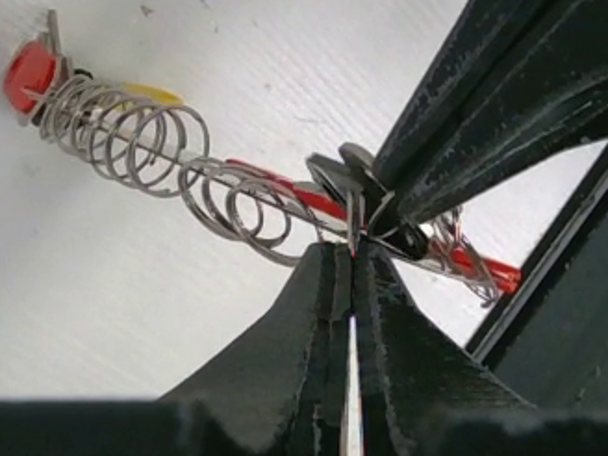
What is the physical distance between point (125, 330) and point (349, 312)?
26.1 cm

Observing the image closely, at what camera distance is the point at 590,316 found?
459 millimetres

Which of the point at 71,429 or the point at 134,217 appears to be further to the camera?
the point at 134,217

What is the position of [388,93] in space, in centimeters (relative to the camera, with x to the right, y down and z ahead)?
(4.0, -6.4, 37.5)

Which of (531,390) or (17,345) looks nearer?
(17,345)

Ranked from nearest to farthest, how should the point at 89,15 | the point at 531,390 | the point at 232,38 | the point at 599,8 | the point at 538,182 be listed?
the point at 599,8
the point at 89,15
the point at 232,38
the point at 538,182
the point at 531,390

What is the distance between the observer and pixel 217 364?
0.092 metres

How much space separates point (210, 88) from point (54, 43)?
0.065 metres

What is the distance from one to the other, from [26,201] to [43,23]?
0.229 feet

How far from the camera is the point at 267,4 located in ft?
1.127

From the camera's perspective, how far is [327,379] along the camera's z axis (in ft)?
0.284

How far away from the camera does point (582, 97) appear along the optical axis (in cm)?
11.6

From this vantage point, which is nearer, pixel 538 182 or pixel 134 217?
pixel 134 217

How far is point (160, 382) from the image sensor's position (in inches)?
14.36

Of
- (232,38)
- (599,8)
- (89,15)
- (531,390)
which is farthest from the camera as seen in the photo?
(531,390)

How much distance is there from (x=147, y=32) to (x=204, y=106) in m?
0.039

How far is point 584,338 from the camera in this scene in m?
0.462

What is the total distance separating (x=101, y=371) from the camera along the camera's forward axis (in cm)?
35.3

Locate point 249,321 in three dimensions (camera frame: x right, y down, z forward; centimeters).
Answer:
(-2.4, 4.2, 37.5)

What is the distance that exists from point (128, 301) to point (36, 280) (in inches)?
1.52

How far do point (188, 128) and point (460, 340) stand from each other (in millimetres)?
185

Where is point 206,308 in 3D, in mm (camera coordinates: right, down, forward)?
(-42, 35, 365)

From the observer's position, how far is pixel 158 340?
1.180 feet
